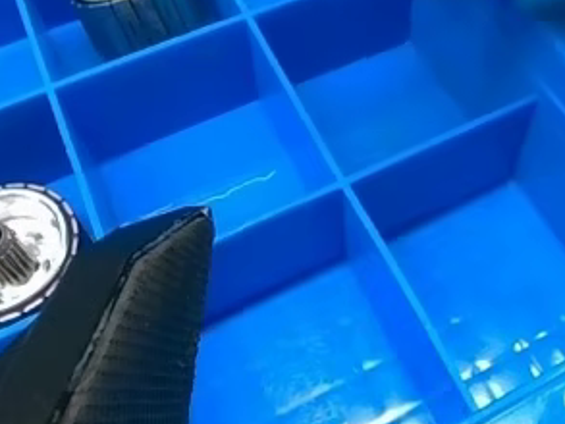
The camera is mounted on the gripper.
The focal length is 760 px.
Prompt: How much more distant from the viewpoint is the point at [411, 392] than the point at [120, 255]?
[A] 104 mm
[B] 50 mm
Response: [A] 104 mm

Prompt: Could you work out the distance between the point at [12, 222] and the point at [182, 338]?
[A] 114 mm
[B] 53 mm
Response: [A] 114 mm

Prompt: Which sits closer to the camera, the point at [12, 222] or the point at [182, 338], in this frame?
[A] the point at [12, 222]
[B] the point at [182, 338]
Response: [B] the point at [182, 338]

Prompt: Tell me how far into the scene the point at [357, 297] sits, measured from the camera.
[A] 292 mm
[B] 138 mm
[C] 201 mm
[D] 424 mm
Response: [C] 201 mm

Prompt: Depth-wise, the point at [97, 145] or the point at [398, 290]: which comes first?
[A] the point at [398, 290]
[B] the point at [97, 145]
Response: [A] the point at [398, 290]

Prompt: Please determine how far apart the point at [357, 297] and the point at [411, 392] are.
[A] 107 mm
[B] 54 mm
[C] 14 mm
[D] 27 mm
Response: [D] 27 mm

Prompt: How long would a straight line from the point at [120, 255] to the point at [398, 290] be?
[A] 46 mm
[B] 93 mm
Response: [B] 93 mm

